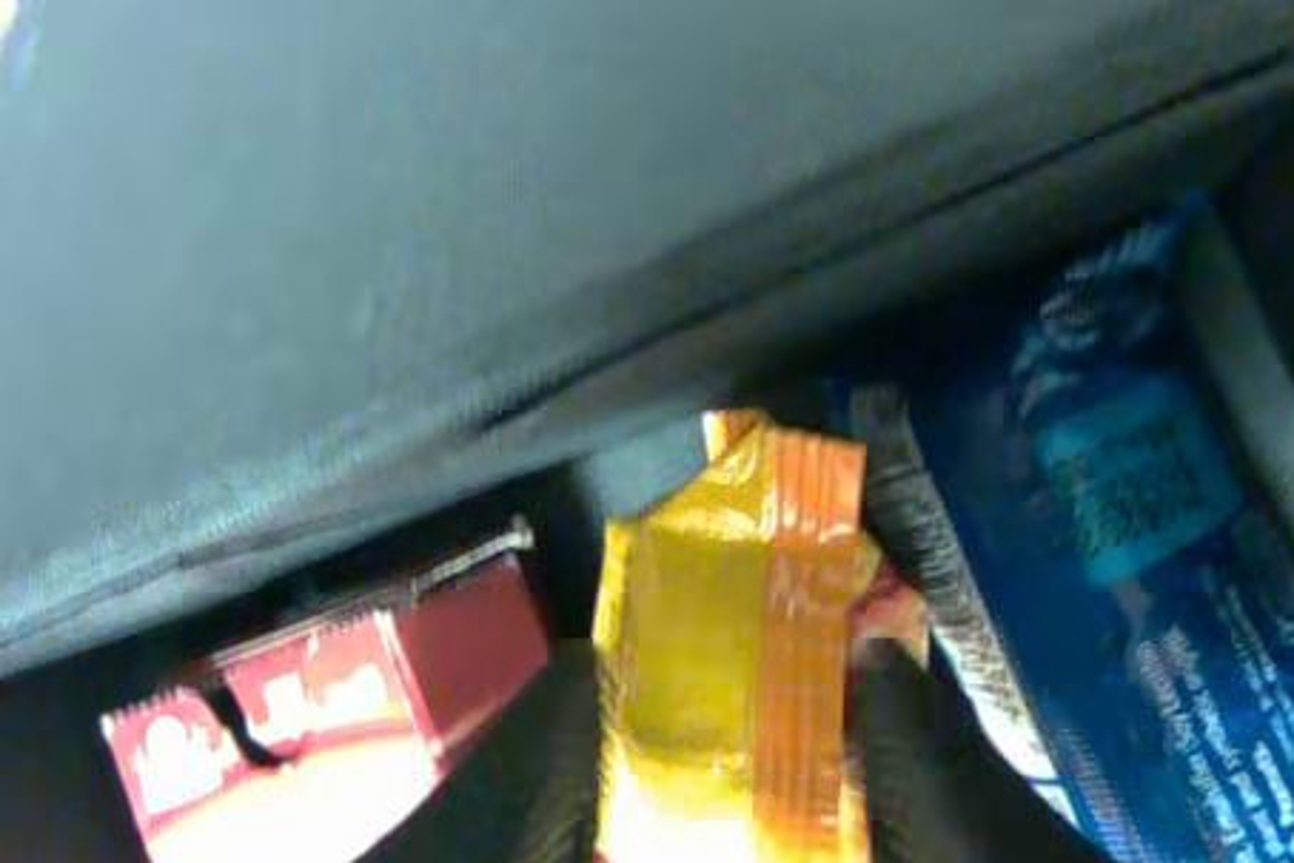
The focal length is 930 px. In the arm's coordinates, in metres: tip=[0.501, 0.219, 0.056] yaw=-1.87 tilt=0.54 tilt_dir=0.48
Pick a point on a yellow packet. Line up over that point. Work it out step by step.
Yellow packet: at (731, 608)
Spot straight below the gripper: (719, 711)
Offset right in the picture: about 0.002 m
Offset up in the picture: about 0.012 m
Picture right, in the arm's axes = (cos(yaw), sin(yaw)) = (cos(-1.87), sin(-1.87)) = (-0.295, -0.956)
Picture up, in the arm's axes = (-sin(yaw), cos(yaw)) = (0.956, -0.295)
Move = offset right * picture right + offset up * picture up = 0.002 * (-0.295, -0.956) + 0.012 * (0.956, -0.295) = (0.011, -0.005) m
New position = tip + move = (0.501, 0.219) + (0.011, -0.005) = (0.512, 0.214) m
Distance to move = sqrt(0.011^2 + (-0.005)^2) = 0.012 m
Lined up before moving (within 0.02 m)? 0.012 < 0.02, so yes
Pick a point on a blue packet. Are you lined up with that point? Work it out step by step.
Blue packet: at (1130, 519)
Spot straight below the gripper: (719, 711)
Offset right in the picture: about 0.039 m
Offset up in the picture: about 0.019 m
Picture right, in the arm's axes = (cos(yaw), sin(yaw)) = (cos(-1.87), sin(-1.87)) = (-0.295, -0.956)
Picture up, in the arm's axes = (-sin(yaw), cos(yaw)) = (0.956, -0.295)
Move = offset right * picture right + offset up * picture up = 0.039 * (-0.295, -0.956) + 0.019 * (0.956, -0.295) = (0.007, -0.043) m
New position = tip + move = (0.501, 0.219) + (0.007, -0.043) = (0.508, 0.176) m
Distance to move = sqrt(0.007^2 + (-0.043)^2) = 0.044 m
Lined up (within 0.02 m)? 0.044 >= 0.02, so no
